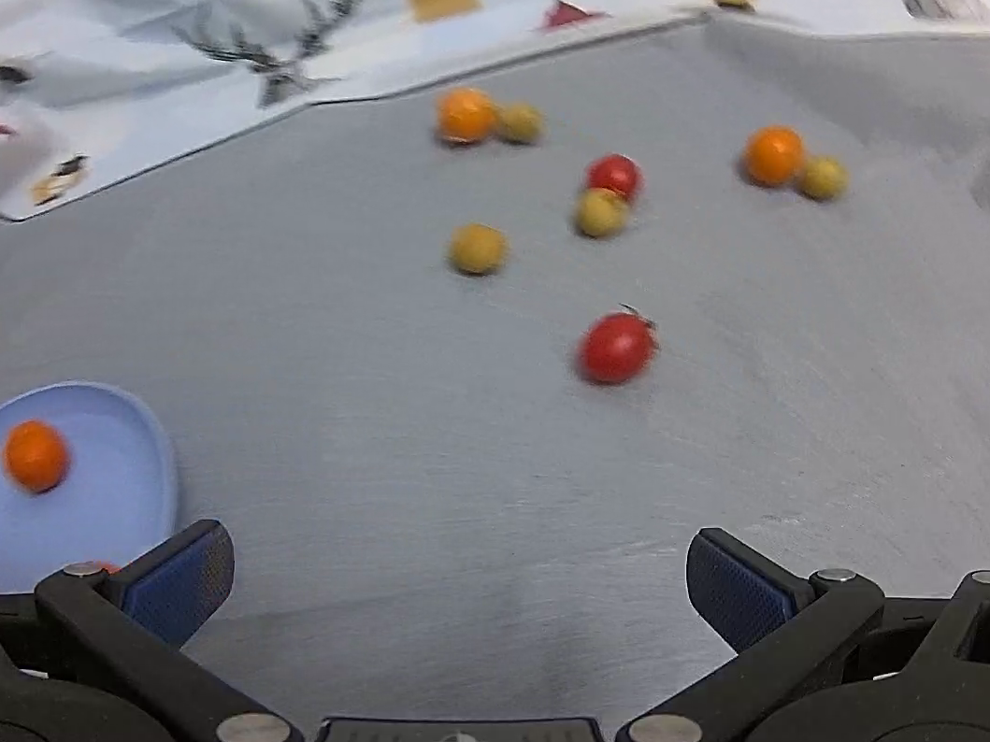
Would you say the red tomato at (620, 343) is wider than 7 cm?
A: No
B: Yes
A
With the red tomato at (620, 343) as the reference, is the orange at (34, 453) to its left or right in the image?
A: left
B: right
A
